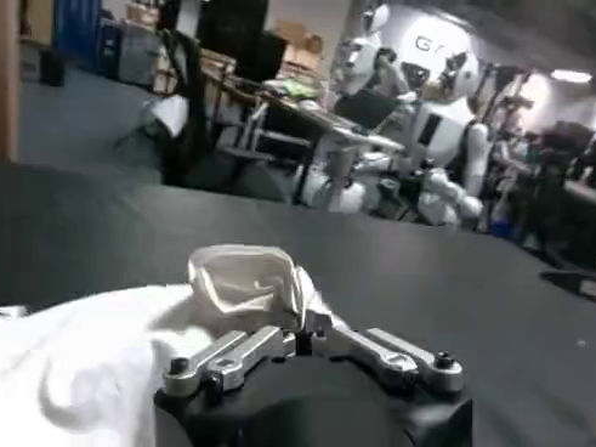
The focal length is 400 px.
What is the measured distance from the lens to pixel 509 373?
412mm

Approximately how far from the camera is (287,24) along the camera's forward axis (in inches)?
244.75

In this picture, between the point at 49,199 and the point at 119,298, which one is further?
the point at 49,199

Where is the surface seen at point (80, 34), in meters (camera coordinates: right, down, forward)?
(-3.283, -2.850, 5.856)

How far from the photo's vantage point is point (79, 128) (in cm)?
334.7

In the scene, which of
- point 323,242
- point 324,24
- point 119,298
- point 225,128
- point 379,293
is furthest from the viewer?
point 324,24

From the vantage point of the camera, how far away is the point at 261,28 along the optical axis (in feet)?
7.298

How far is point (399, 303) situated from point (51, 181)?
450 millimetres

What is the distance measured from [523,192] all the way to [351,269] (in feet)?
10.539

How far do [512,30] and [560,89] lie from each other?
1.055 m

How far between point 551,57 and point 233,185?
5.885m

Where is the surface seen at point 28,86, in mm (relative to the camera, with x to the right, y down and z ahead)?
(-2810, -1424, 4016)

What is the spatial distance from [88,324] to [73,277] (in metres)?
0.080

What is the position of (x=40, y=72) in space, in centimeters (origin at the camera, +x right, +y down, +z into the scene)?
(-294.1, -172.6, 440.8)

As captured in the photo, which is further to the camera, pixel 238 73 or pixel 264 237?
pixel 238 73

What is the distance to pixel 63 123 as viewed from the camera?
131.57 inches

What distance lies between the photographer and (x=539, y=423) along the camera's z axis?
14.04 inches

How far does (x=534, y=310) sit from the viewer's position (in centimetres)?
57.3

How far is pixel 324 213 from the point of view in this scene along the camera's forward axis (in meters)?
0.671

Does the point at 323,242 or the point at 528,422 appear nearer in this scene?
the point at 528,422

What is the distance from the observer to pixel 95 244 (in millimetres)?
390

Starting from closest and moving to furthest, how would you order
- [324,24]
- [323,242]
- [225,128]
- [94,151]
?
[323,242] → [225,128] → [94,151] → [324,24]

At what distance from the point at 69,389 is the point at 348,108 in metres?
2.061
